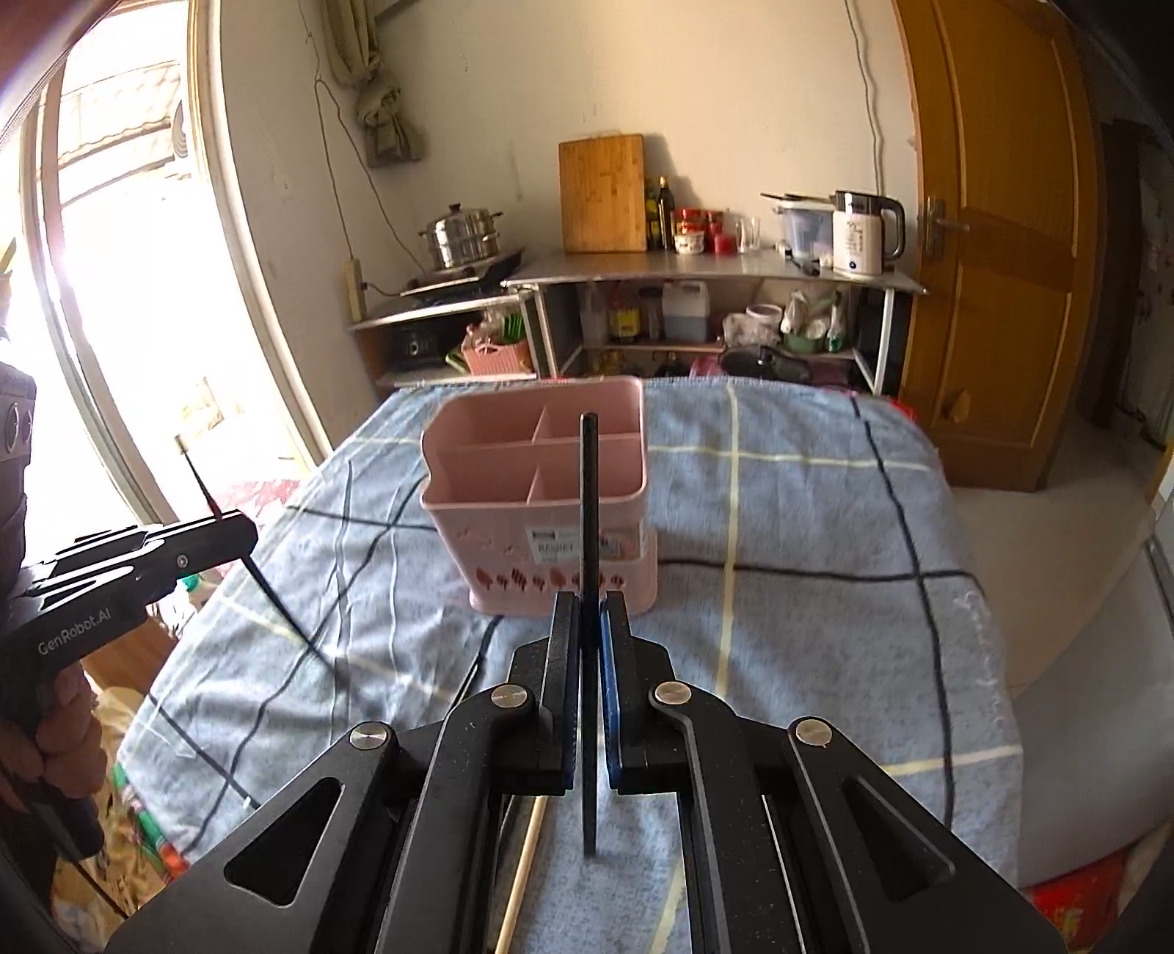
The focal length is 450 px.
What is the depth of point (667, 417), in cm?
52.3
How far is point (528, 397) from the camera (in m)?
0.330
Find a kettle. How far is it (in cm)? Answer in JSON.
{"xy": [858, 223], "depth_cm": 83.3}
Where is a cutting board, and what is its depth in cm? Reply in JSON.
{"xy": [601, 173], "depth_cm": 128.1}
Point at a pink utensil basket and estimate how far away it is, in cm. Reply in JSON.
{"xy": [523, 488], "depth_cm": 31.4}
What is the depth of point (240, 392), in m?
2.764
